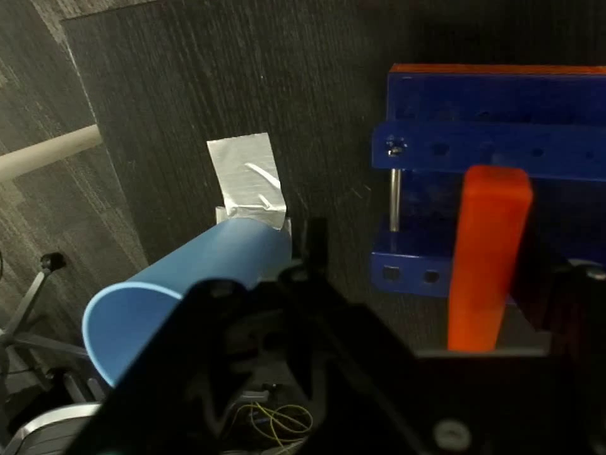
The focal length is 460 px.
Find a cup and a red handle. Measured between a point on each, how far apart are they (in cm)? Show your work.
Cup: pixel (237, 253), depth ≈ 28.1 cm
Red handle: pixel (489, 253), depth ≈ 15.4 cm
Offset in the image plane ≈ 11.2 cm
Depth offset = 28.1 − 15.4 = 12.7 cm
Straight-line distance = √(offset in the image plane² + depth offset²) = √(11.2² + 12.7²) = 16.9 cm
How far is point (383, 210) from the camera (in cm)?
32.8
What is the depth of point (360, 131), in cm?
30.5
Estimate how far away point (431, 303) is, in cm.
35.4
